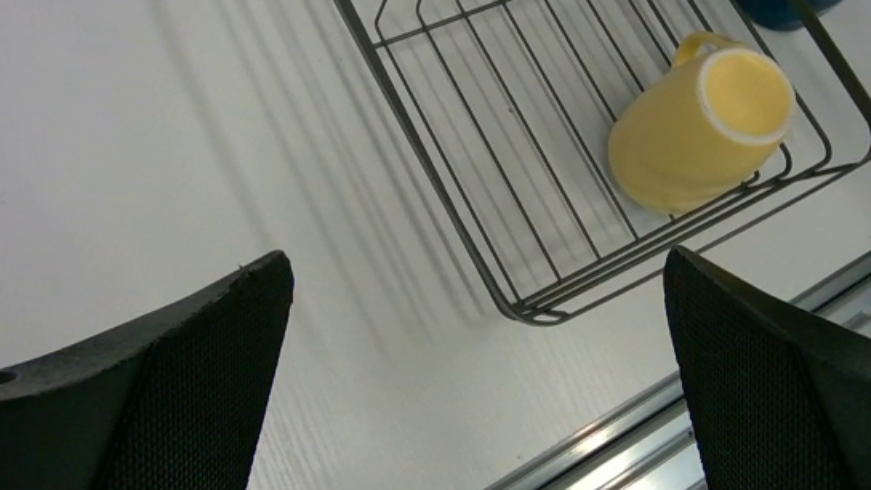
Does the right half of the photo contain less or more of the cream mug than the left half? more
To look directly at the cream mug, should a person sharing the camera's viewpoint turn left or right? right
